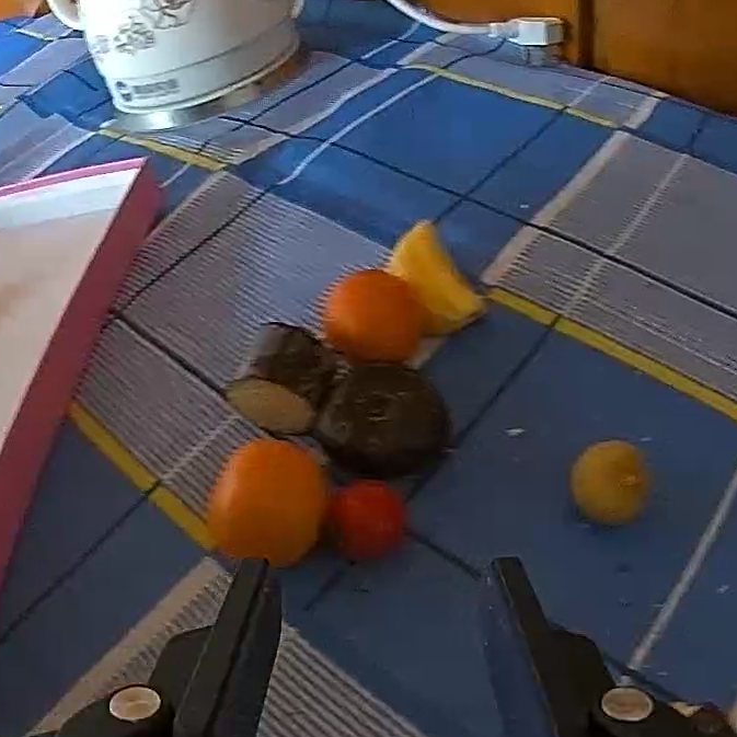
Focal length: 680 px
Prompt: A robot must accept the correct claim about distance to the camera. Which does it accept: the small pale yellow fruit near (609, 479) is nearer or the white ceramic kettle is nearer?
Response: the small pale yellow fruit is nearer

Prompt: Say the small pale yellow fruit near (609, 479) is blown rightward. Does it drift toward the edge or the middle of the image?
Response: the edge

Prompt: Which way could the white ceramic kettle slide in the image and risk hitting the small pale yellow fruit near (609, 479), right or left?
Response: right

Prompt: Looking from the camera, on which side of the small red fruit near (366, 513) would you find the white ceramic kettle, left or right?
Response: left

Prompt: Suppose a depth-based mist overlay is applied to the picture. Which of the white ceramic kettle or the small pale yellow fruit near (609, 479) would be hidden more by the mist?
Response: the white ceramic kettle

Prompt: Suppose the gripper picks items starting from the bottom of the frame and working up. Which of the small pale yellow fruit near (609, 479) or the white ceramic kettle does it pick first?
Response: the small pale yellow fruit

